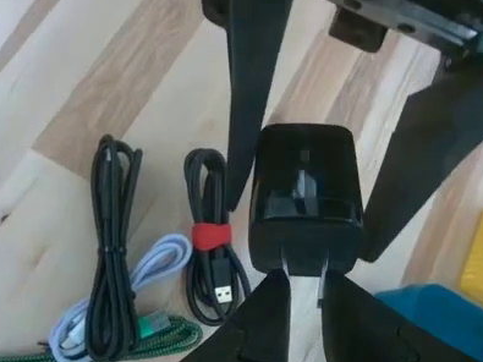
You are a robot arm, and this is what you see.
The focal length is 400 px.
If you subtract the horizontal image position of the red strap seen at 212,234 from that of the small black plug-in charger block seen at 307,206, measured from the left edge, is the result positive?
yes
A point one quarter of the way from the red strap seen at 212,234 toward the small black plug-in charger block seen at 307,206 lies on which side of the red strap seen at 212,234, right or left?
right
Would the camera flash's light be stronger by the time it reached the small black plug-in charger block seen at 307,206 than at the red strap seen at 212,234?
yes
